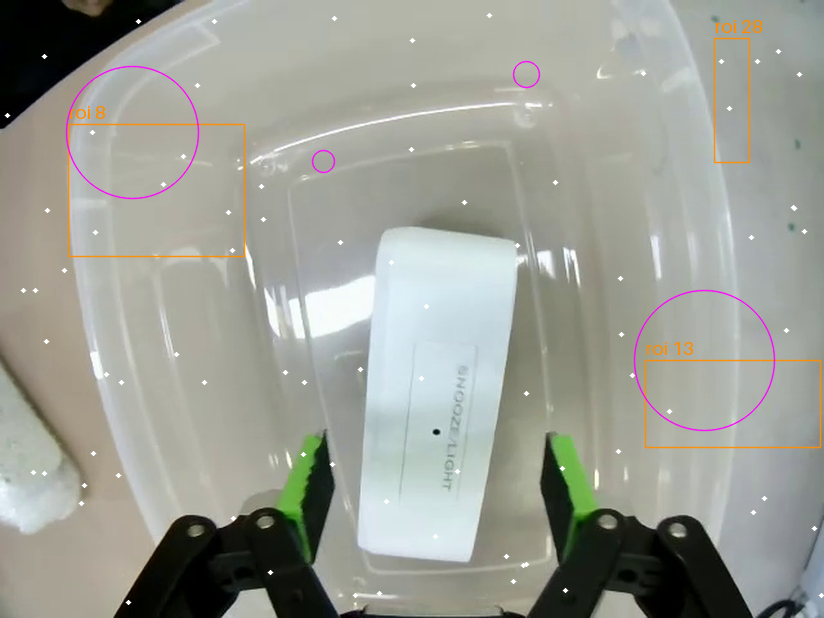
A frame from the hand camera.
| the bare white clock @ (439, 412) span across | 5 cm |
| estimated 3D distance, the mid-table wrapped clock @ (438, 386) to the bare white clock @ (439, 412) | 1 cm |
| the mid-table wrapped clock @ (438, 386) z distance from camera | 16 cm |
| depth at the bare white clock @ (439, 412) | 16 cm |
